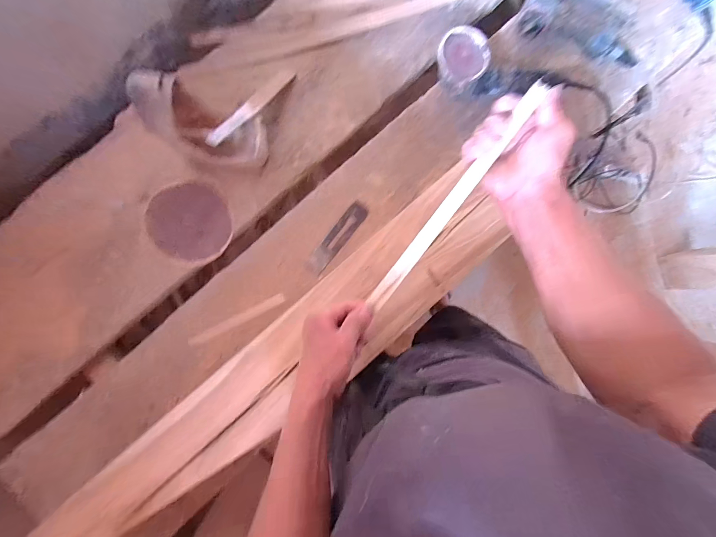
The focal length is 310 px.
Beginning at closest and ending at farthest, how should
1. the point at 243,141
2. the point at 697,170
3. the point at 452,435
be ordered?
the point at 452,435
the point at 243,141
the point at 697,170

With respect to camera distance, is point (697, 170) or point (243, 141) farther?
point (697, 170)

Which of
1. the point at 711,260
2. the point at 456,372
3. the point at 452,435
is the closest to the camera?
the point at 452,435

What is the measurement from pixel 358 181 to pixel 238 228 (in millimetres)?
269

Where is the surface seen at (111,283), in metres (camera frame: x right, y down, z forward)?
(-0.502, 0.030, 0.628)

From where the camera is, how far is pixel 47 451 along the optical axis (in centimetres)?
62.6

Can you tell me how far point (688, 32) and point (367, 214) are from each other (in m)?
0.859

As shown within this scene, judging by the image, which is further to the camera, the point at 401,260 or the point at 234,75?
the point at 234,75

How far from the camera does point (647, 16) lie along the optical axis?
70.7 cm

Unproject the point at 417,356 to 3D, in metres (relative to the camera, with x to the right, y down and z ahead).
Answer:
(0.093, 0.137, 0.481)

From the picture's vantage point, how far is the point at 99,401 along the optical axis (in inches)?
24.80

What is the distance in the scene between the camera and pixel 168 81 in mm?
438

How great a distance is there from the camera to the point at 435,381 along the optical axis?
1.175 ft

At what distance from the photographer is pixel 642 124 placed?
143.0 centimetres

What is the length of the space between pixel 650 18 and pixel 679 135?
3.695ft

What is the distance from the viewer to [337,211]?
2.107 ft

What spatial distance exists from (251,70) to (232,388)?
0.630 meters

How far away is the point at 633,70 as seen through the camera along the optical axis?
0.689 meters

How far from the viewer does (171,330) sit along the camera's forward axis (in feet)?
2.100

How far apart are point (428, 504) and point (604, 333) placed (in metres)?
0.224

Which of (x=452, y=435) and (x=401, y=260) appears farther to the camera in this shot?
(x=401, y=260)

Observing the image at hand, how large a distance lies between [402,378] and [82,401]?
0.686 m

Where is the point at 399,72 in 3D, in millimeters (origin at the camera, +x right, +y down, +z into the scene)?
(88, -420, 658)
